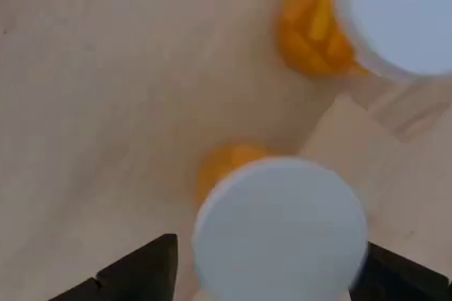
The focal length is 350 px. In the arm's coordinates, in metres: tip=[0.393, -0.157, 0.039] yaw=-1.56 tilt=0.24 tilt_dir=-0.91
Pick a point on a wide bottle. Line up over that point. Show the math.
Wide bottle: pixel (280, 239)
Where the gripper would land: (266, 254)
Offset right in the image: about -0.004 m
Offset up in the image: about 0.015 m
Image right, in the arm's axes = (cos(yaw), sin(yaw)) = (cos(-1.56), sin(-1.56)) = (0.011, -1.000)
Image up, in the arm's axes = (-sin(yaw), cos(yaw)) = (1.000, 0.011)
Move = offset right * image right + offset up * image up = -0.004 * (0.011, -1.000) + 0.015 * (1.000, 0.011) = (0.015, 0.004) m
Target = tip + move = (0.393, -0.157) + (0.015, 0.004) = (0.408, -0.153) m
Length of the move = sqrt(0.015^2 + 0.004^2) = 0.016 m
Lined up already (within 0.02 m)? 0.016 < 0.02, so yes
